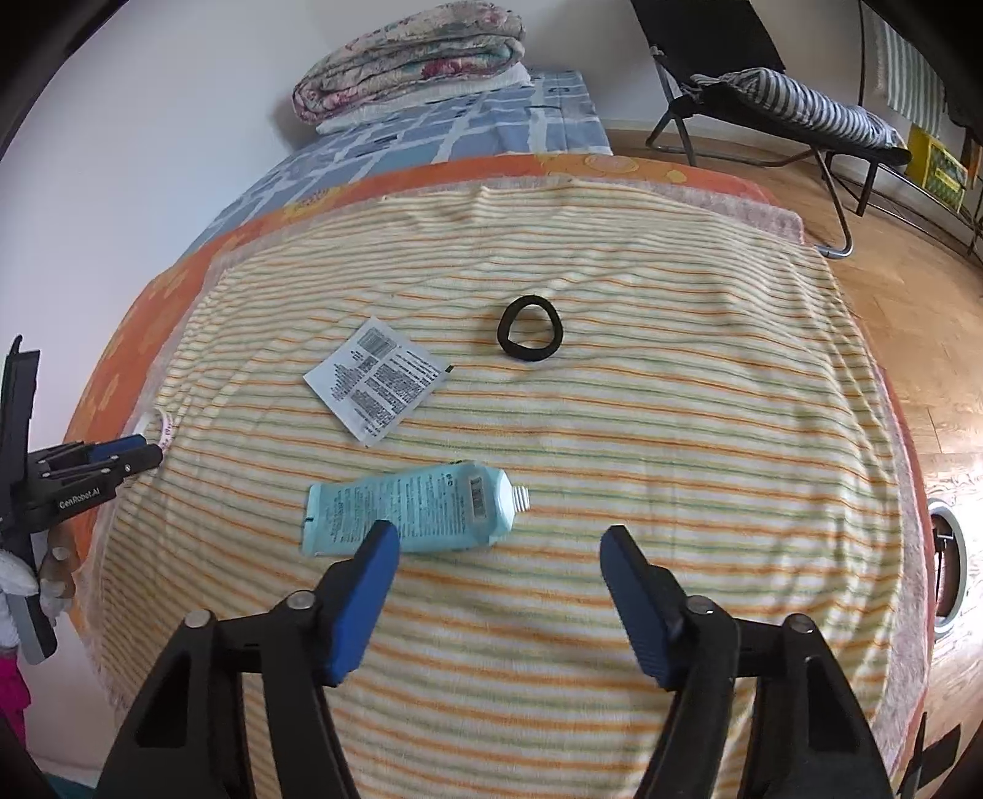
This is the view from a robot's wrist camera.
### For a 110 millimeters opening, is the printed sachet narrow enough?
Yes.

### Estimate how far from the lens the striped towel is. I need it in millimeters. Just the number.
165

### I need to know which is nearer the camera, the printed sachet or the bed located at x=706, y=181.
printed sachet

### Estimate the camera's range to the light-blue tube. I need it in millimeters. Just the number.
152

